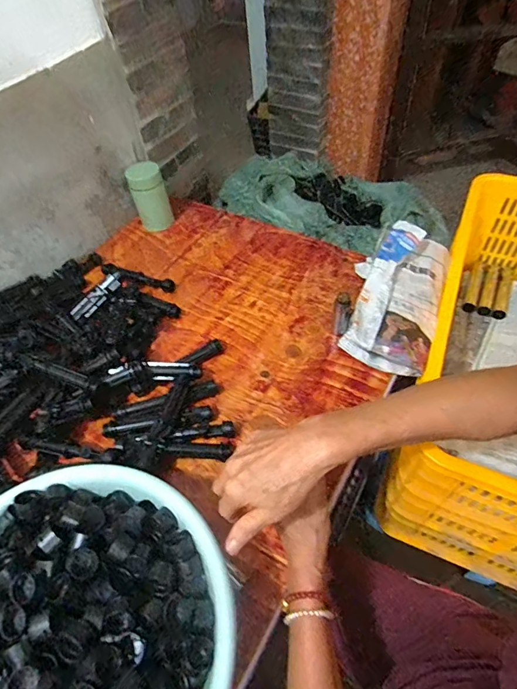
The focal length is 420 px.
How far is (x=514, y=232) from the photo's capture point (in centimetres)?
84.2

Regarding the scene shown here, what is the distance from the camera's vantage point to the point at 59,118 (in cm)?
68.0

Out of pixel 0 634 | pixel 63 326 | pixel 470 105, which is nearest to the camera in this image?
pixel 0 634

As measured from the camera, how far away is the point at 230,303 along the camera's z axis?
2.344 feet

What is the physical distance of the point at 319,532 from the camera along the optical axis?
42.5cm

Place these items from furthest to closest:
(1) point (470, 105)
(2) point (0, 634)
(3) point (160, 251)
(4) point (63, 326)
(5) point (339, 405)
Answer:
1. (1) point (470, 105)
2. (3) point (160, 251)
3. (4) point (63, 326)
4. (5) point (339, 405)
5. (2) point (0, 634)

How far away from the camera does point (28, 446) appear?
1.756 ft

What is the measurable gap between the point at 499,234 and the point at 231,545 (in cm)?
81.7

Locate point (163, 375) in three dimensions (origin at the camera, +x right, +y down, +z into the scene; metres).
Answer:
(-0.134, 0.044, 0.594)

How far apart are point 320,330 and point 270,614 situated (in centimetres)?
39.3

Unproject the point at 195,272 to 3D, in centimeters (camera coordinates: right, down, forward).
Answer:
(-11.5, -13.1, 76.7)

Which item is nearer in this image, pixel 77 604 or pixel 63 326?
pixel 77 604

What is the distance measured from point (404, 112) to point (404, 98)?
82 mm

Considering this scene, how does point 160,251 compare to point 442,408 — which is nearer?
point 442,408

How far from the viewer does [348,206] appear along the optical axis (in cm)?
111.8

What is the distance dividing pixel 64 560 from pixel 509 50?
265.0 cm

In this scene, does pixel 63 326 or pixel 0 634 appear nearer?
pixel 0 634

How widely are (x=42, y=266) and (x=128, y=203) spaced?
22.0 centimetres

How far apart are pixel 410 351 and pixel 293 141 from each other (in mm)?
1436

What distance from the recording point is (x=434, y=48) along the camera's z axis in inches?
73.07

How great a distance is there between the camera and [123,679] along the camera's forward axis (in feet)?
1.106

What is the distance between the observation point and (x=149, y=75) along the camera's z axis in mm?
856

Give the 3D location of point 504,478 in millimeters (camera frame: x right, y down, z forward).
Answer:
(255, 140, 435)
